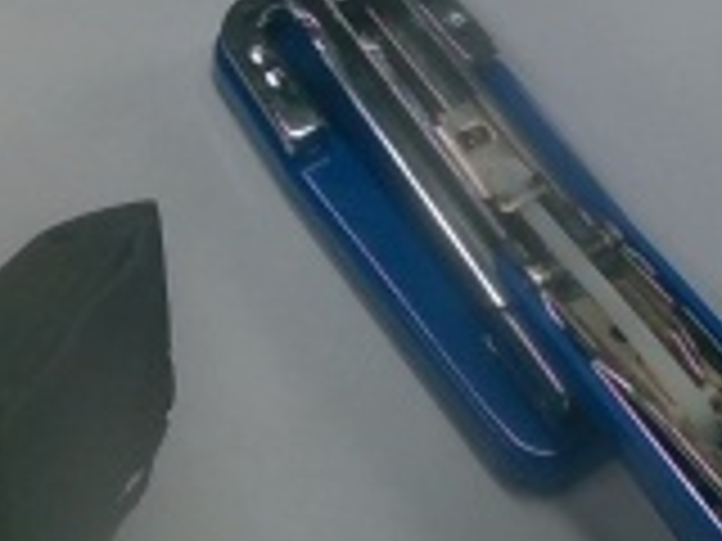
Not the pixel distance, the real one: how far is the spot at pixel x=458, y=389 from the blue stapler located at x=512, y=241? Measure in m. Approximately 0.030 meters.
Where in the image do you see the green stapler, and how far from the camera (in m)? This photo doesn't show any green stapler.
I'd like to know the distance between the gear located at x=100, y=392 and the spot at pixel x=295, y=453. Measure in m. I'd need a view that shows the gear, and this one doesn't.
How far does the camera sit from the spot at pixel x=539, y=20? Measure in m. About 0.241 meters from the camera.
